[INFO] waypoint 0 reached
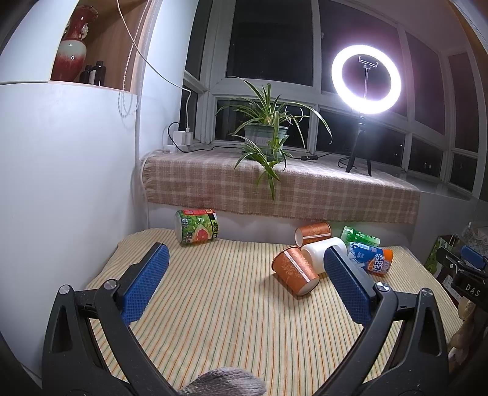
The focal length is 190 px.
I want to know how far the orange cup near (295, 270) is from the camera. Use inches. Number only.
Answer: 12.1
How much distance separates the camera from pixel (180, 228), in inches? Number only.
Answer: 16.4
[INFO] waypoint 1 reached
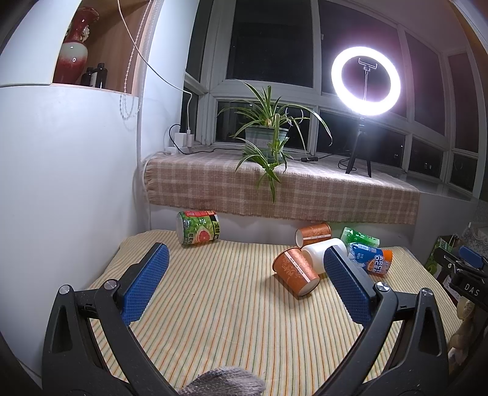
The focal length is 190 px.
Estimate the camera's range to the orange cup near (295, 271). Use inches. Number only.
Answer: 12.3
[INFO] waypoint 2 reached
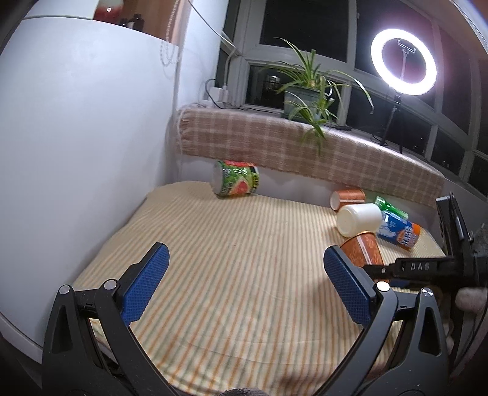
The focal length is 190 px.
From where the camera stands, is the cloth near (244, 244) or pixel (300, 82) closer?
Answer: cloth near (244, 244)
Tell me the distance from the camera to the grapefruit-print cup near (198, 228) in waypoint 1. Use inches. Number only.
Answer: 17.0
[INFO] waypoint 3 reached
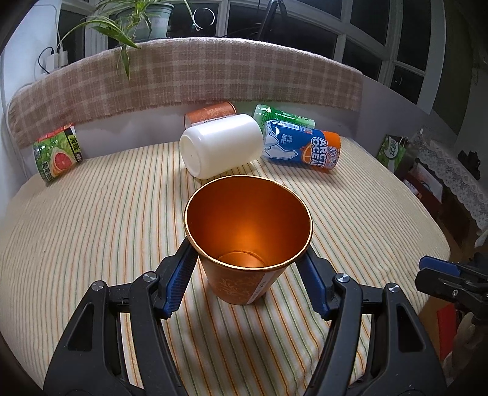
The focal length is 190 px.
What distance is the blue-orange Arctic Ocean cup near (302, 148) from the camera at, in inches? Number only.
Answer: 10.5
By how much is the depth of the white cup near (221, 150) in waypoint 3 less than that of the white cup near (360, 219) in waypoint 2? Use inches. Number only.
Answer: 4.4
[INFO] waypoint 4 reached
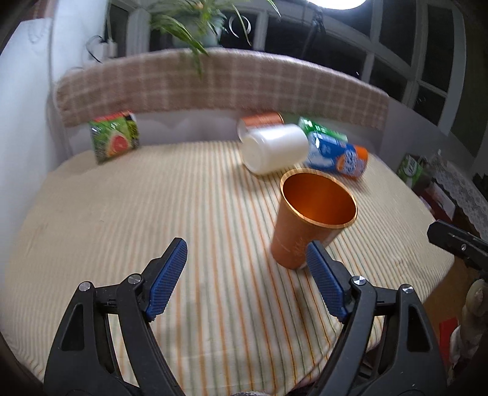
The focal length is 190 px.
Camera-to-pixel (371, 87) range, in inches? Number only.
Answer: 15.3
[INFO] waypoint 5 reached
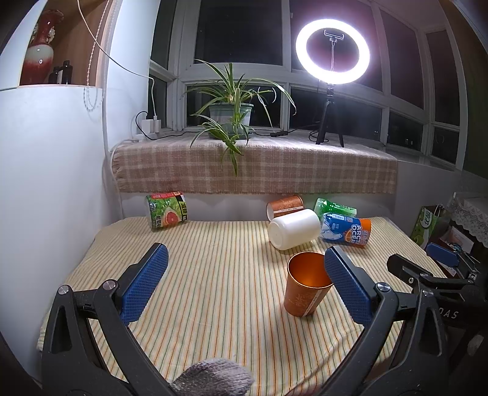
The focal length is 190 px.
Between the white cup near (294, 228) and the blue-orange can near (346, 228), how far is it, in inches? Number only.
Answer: 5.1
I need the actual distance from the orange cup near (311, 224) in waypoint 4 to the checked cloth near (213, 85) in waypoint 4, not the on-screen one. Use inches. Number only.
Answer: 13.4
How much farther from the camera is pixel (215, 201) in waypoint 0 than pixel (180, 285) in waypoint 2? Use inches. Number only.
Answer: 11.3
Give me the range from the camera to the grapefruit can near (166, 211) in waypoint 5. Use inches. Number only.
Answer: 16.3
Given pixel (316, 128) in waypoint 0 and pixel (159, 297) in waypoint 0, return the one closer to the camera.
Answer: pixel (159, 297) in waypoint 0
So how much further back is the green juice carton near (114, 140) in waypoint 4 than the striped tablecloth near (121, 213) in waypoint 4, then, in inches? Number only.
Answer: 2.6
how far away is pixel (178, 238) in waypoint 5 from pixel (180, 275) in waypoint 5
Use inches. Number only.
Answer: 4.5
